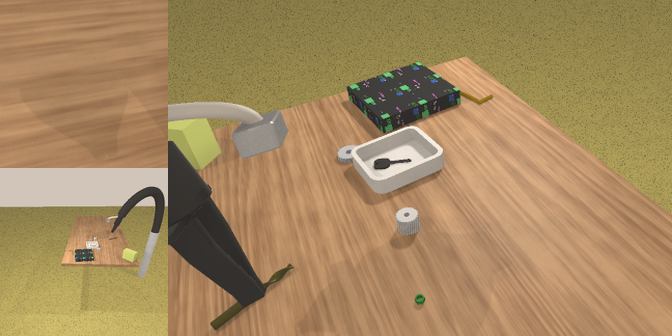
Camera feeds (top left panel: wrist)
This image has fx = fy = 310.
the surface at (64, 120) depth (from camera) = 0.189m.
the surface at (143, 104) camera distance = 0.200m.
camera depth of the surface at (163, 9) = 0.211m.
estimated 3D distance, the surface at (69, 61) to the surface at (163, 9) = 0.077m.
